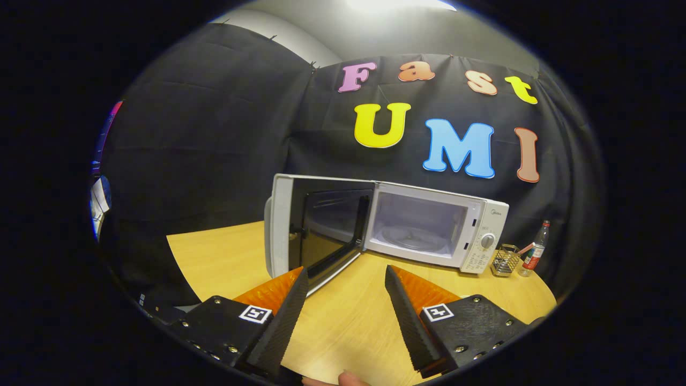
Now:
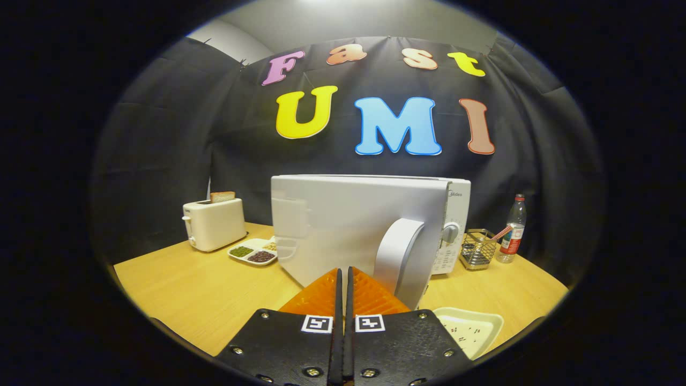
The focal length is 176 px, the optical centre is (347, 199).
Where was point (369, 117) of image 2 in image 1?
[437, 137]
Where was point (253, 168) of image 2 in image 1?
[329, 167]
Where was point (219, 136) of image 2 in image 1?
[296, 133]
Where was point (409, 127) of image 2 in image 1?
[470, 151]
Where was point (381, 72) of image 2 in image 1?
[448, 93]
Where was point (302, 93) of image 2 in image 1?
[379, 106]
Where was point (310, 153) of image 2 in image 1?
[382, 162]
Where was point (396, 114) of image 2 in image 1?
[461, 138]
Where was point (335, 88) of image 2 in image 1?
[409, 106]
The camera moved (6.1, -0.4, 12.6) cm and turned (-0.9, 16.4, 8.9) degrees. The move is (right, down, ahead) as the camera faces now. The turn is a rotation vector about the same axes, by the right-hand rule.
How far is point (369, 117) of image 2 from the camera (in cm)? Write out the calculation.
In image 1: (437, 137)
Lens distortion: too large to triangulate
Estimated depth ≈ 62.7 cm
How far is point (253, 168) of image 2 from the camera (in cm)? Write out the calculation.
In image 1: (329, 167)
Lens distortion: too large to triangulate
Estimated depth ≈ 74.6 cm
